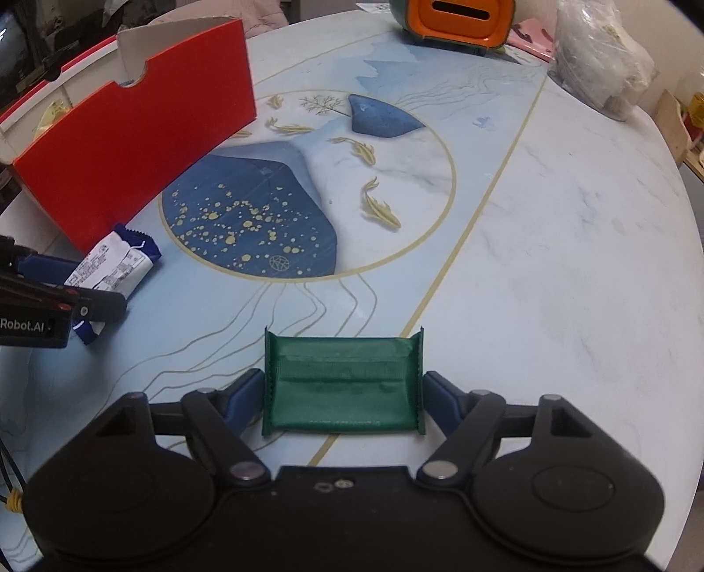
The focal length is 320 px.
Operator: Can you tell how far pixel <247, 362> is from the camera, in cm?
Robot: Depth: 16.4 cm.
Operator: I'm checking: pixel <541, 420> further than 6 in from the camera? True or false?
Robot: false
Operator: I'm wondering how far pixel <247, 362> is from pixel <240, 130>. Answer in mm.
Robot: I'd say 219 mm.
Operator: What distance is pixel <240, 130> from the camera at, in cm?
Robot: I'd say 26.4 cm.
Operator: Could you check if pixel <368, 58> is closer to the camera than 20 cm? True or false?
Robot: false
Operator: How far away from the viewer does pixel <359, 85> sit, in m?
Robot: It's roughly 0.310 m from the lens.
